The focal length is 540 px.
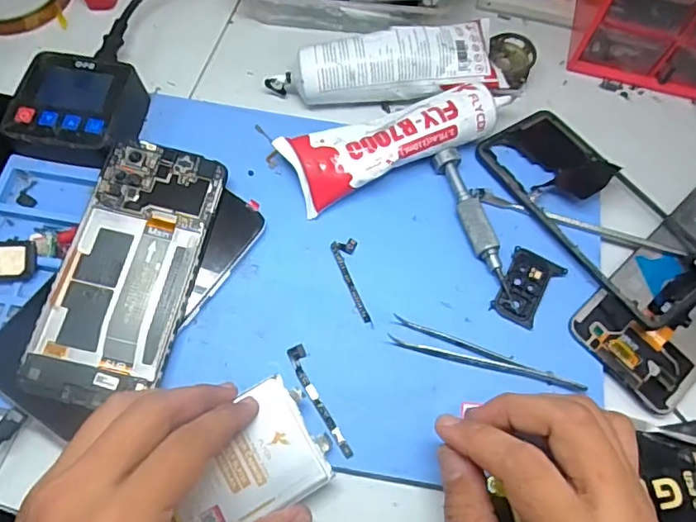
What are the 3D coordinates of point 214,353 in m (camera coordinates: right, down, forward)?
(-0.077, 0.054, 0.314)

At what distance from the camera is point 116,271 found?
0.311 meters

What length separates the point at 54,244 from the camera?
334mm

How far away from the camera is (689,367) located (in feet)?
1.046

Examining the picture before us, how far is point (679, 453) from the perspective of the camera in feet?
1.006

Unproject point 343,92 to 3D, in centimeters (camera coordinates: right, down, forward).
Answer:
(-0.3, -11.6, 37.6)

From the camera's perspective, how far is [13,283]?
1.053ft

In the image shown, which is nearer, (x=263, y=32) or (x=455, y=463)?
(x=455, y=463)

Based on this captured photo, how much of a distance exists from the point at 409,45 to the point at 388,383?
8.85 inches

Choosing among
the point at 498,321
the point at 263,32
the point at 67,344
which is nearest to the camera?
the point at 67,344

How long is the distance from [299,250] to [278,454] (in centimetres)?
12.1

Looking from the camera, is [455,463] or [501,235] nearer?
[455,463]

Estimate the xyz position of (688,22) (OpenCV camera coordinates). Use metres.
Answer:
(0.230, -0.161, 0.367)

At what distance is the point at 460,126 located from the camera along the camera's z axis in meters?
0.348

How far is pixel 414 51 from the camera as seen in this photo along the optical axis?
1.206ft

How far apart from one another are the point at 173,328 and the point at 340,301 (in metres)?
0.097

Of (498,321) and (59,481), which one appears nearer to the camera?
(59,481)

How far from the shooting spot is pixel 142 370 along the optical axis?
0.971 feet

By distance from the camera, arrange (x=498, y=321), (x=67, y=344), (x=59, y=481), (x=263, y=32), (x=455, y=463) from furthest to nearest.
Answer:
1. (x=263, y=32)
2. (x=498, y=321)
3. (x=67, y=344)
4. (x=455, y=463)
5. (x=59, y=481)

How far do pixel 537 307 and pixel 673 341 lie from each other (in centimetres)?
8.2

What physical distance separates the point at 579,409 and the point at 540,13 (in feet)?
1.092

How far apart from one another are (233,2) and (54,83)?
156 millimetres

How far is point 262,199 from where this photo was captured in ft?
1.154
